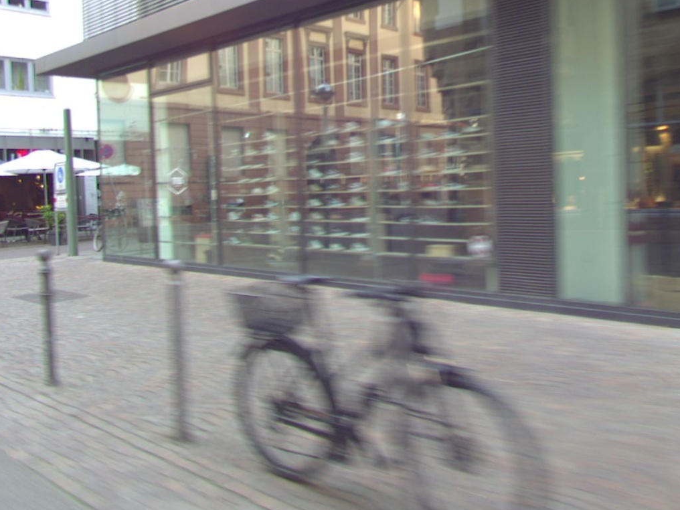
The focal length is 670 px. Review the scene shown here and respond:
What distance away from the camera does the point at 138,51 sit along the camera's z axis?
38.7 ft

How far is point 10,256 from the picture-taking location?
59.1 ft

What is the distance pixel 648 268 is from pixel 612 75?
6.30 ft

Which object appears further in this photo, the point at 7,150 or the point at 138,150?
the point at 138,150

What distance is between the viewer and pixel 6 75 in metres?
23.2

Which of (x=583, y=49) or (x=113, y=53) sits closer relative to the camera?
(x=583, y=49)

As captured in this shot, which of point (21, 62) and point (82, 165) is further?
point (21, 62)

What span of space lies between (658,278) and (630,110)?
156 cm

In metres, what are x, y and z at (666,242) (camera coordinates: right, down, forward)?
(2.98, -0.11, 5.92)

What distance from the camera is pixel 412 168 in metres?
8.06

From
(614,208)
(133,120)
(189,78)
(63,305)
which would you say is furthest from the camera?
(133,120)

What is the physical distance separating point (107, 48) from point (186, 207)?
3039mm

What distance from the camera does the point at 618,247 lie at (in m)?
6.63

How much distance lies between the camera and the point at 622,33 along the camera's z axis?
6.20 meters

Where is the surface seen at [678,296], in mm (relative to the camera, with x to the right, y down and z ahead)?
(3165, 373, 6068)

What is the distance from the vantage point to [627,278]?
6.55 metres

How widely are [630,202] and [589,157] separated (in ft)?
2.69

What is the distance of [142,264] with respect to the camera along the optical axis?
42.2ft

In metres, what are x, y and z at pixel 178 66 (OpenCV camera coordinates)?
(-2.92, -3.35, 12.15)

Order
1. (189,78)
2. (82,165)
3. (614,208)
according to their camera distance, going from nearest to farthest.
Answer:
1. (614,208)
2. (189,78)
3. (82,165)

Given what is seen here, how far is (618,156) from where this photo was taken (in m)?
6.55

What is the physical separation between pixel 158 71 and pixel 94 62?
127 cm

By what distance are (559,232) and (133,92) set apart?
2295 centimetres
